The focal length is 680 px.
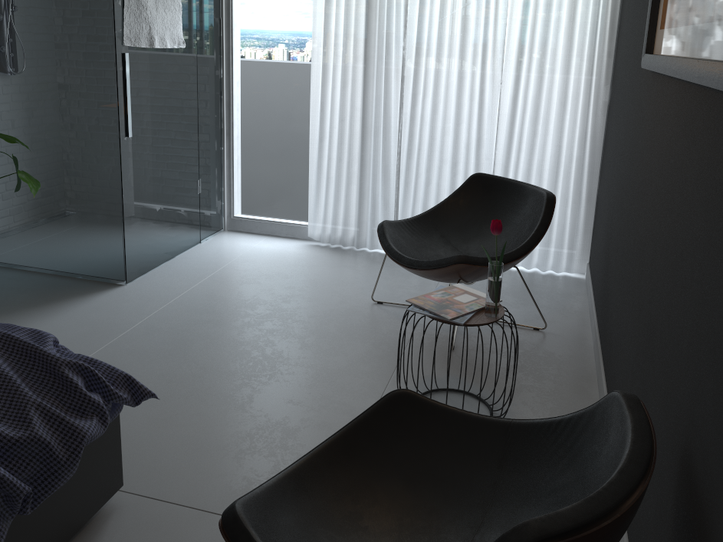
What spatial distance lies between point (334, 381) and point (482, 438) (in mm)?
1175

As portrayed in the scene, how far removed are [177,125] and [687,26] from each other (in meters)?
3.10

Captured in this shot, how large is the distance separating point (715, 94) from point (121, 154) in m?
3.00

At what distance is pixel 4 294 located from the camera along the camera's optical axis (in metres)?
3.62

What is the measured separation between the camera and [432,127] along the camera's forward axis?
4.17 metres

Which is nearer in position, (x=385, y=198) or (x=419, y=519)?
(x=419, y=519)

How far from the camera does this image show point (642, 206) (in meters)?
2.23

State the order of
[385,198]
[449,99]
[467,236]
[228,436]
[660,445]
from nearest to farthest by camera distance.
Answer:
1. [660,445]
2. [228,436]
3. [467,236]
4. [449,99]
5. [385,198]

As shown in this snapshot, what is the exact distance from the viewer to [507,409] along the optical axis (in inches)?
102

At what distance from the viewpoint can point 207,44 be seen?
4.28m

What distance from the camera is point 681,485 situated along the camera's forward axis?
1384mm

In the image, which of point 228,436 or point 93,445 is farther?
point 228,436

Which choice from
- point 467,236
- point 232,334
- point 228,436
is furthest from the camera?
point 467,236

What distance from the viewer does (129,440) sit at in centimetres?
244

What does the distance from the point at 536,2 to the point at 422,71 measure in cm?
78

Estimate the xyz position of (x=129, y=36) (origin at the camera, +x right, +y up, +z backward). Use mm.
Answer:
(-1224, 1233, -3466)

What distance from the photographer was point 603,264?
3.33 meters

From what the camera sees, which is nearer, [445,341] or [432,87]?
[445,341]

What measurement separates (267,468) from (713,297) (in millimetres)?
1558

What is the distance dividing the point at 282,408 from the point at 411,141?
2145mm

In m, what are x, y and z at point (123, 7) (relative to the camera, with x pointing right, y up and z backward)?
(-1.23, 1.36, -3.39)

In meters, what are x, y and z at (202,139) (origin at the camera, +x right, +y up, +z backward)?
(-1.05, 0.86, -4.40)

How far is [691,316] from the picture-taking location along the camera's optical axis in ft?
4.65
